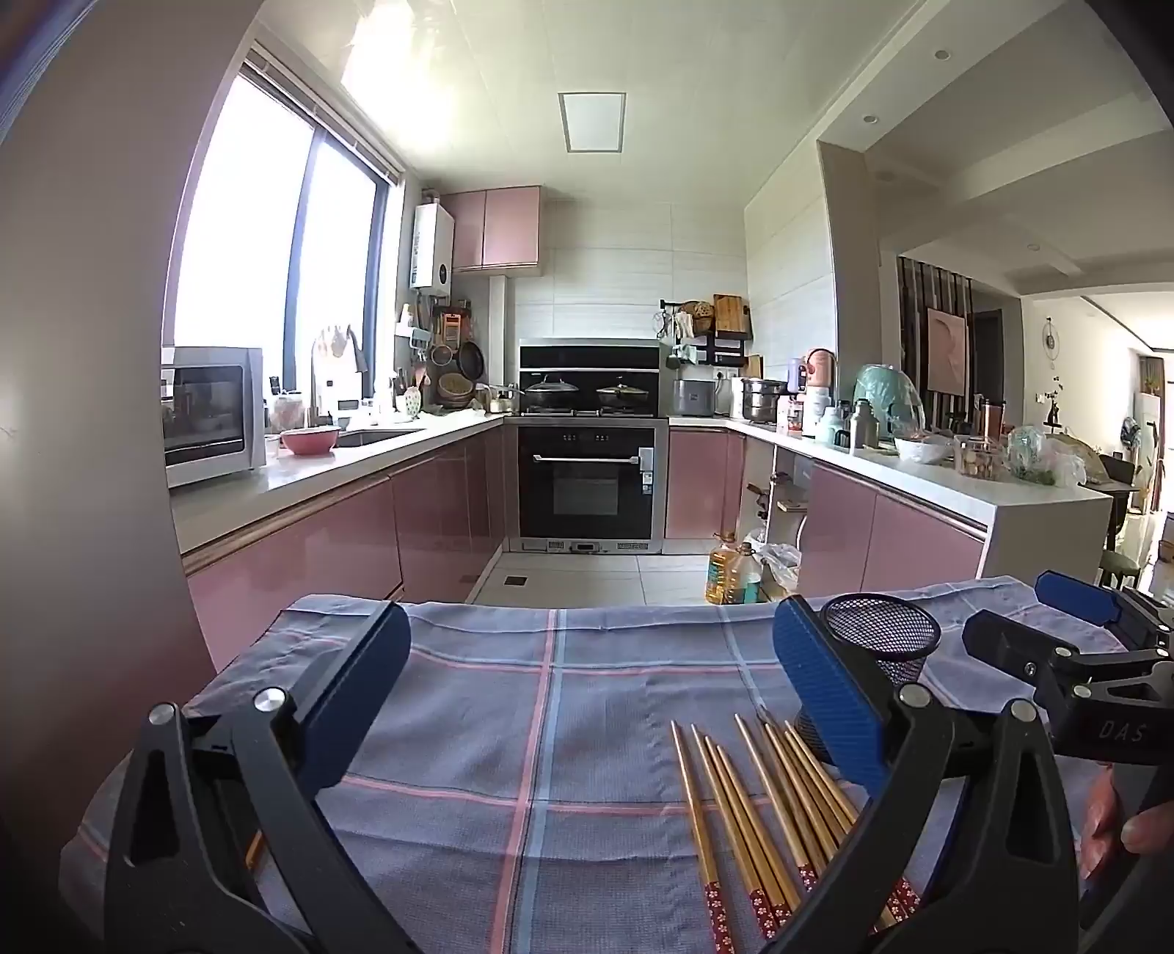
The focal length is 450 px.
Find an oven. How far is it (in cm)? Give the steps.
Position in the image: (588, 478)
Edge pixels: (517, 484), (665, 486)
Size in pixels = sqrt((665 - 517)**2 + (486 - 484)**2) = 148 px
Actual size ~ 83.5 cm
Depth = focal length * actual size / size in pixels = 450 * 83.5 / 148 = 253.9 cm
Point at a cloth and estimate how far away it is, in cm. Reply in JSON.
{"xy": [507, 806], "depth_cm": 21.1}
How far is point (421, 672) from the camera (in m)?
0.338
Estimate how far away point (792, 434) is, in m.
1.792
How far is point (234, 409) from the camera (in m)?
0.668
